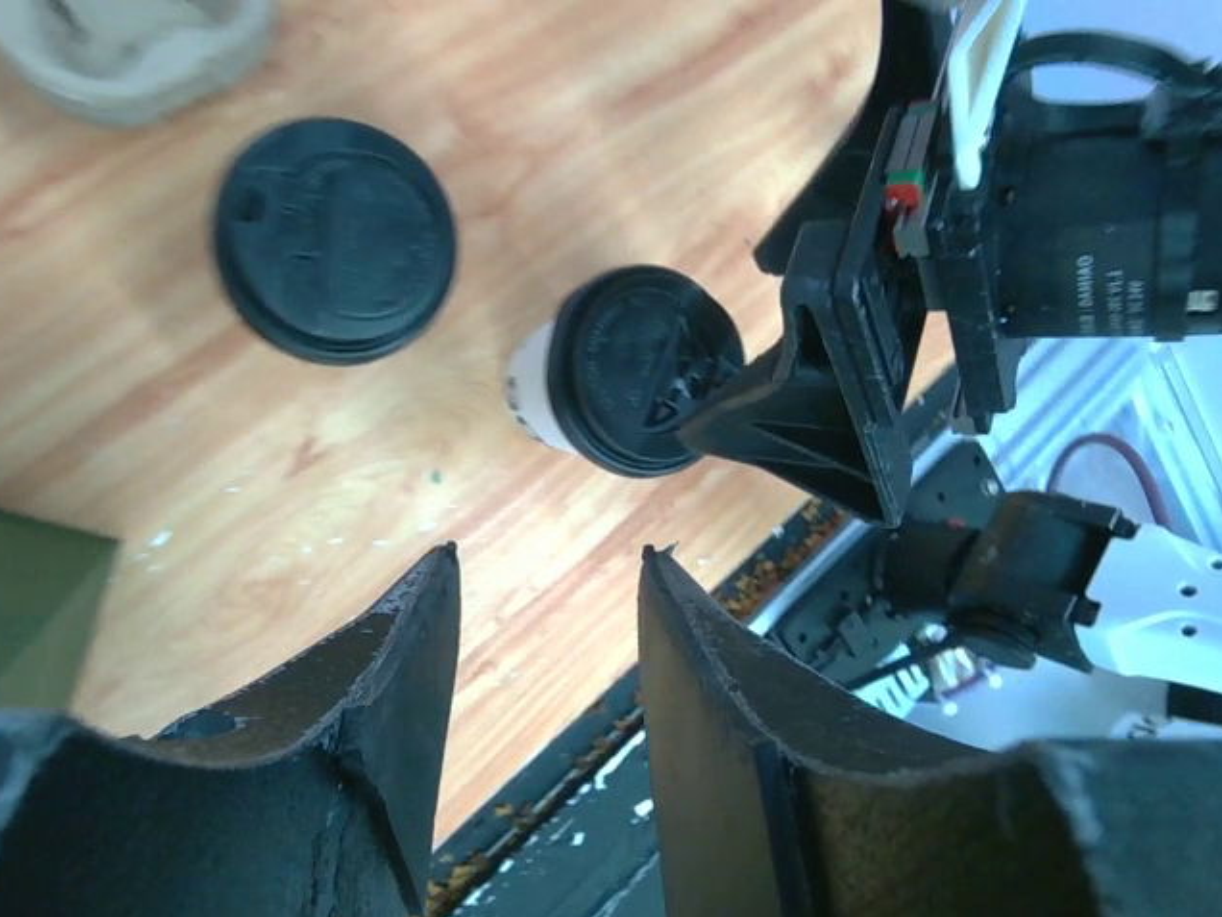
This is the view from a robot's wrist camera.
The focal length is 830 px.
Measured across, the lid near x=335, y=235 comes to eight centimetres.
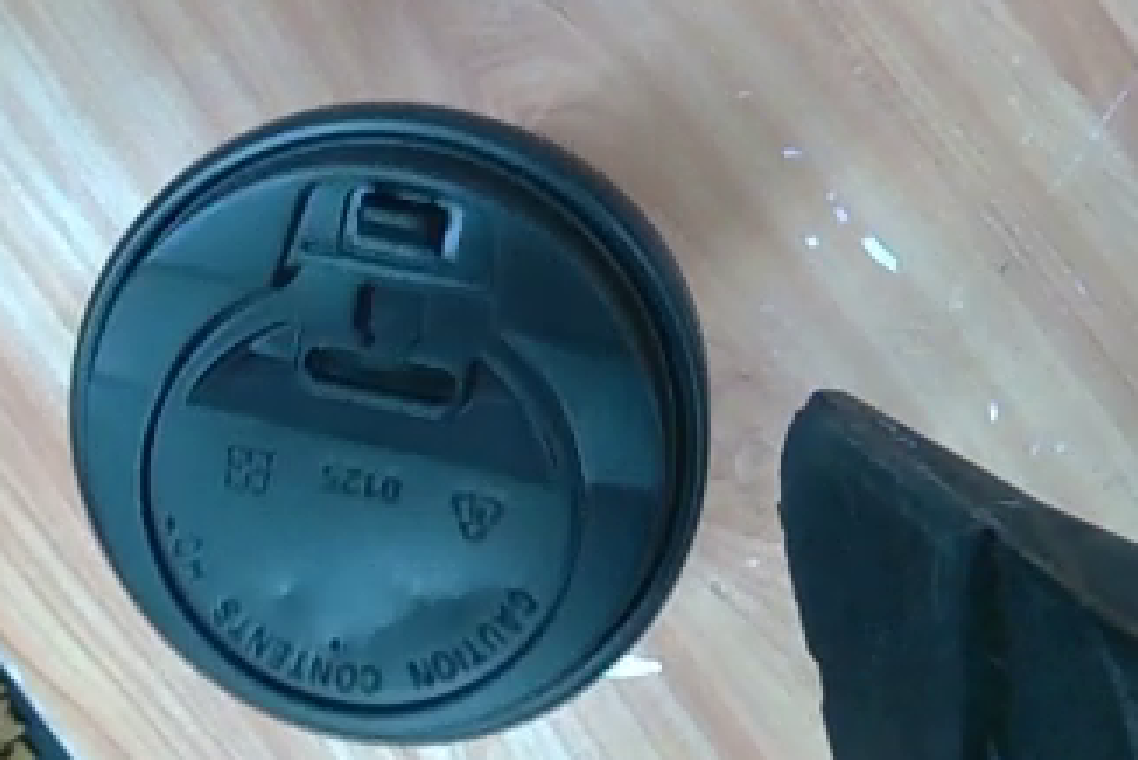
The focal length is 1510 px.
Measured across, the black lid comes to eight centimetres.
